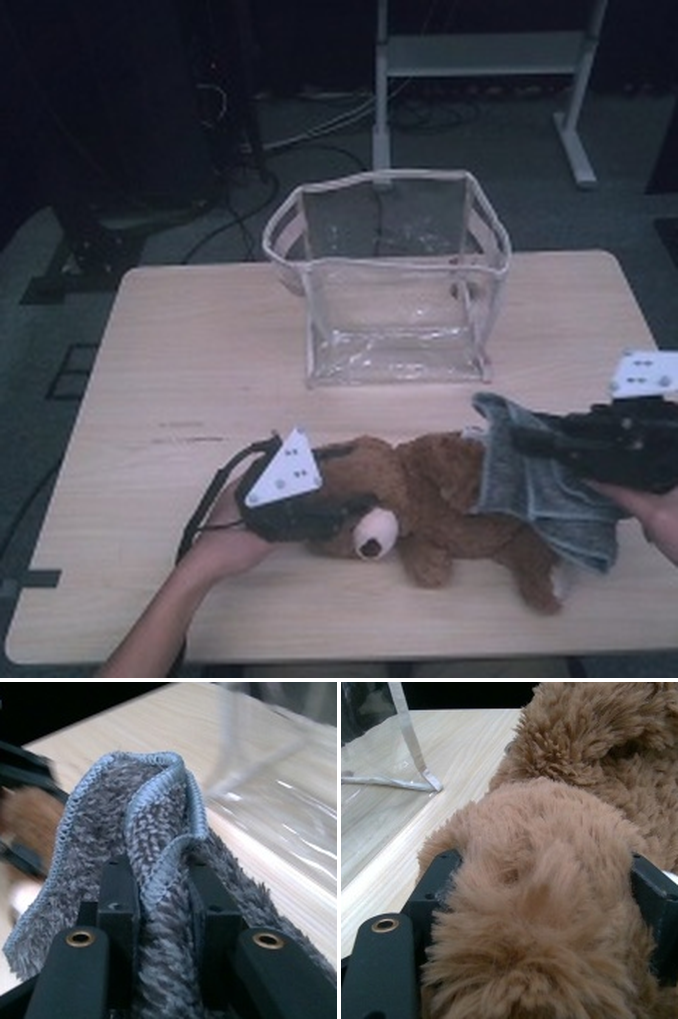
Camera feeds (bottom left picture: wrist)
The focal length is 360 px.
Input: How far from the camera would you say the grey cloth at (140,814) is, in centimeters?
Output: 10.5 cm
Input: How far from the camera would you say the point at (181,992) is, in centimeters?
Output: 7.5 cm
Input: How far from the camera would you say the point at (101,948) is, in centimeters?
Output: 6.4 cm
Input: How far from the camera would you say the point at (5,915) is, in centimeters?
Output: 34.3 cm
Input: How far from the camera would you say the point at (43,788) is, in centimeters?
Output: 26.9 cm
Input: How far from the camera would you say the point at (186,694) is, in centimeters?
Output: 67.6 cm
